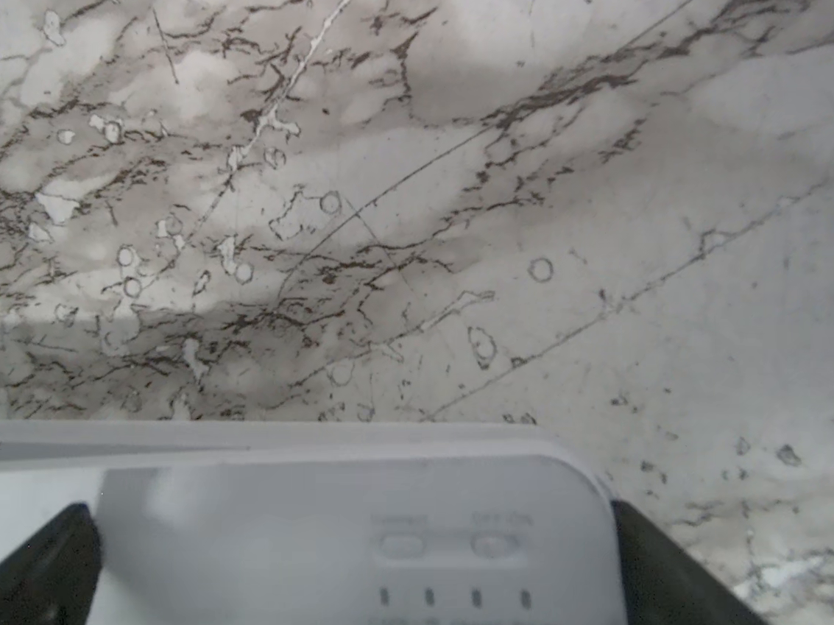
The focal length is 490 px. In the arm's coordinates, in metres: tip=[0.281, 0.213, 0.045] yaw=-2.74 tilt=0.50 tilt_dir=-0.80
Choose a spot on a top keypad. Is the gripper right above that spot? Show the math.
Top keypad: at (344, 559)
Spot straight below the gripper: (349, 542)
Gap right in the image ≈ 0.001 m
Gap up in the image ≈ 0.003 m
Image right, in the arm's axes = (cos(yaw), sin(yaw)) = (cos(-2.74), sin(-2.74)) = (-0.920, -0.391)
Image up, in the arm's axes = (-sin(yaw), cos(yaw)) = (0.391, -0.920)
Move = gap right × image right + gap up × image up = 0.001 × (-0.920, -0.391) + 0.003 × (0.391, -0.920) = (0.000, -0.003) m
New position = tip + move = (0.281, 0.213) + (0.000, -0.003) = (0.281, 0.210) m
Length of the move = √(0.000² + (-0.003)²) = 0.003 m
Lined up (within 0.02 m)? 0.003 < 0.02, so yes
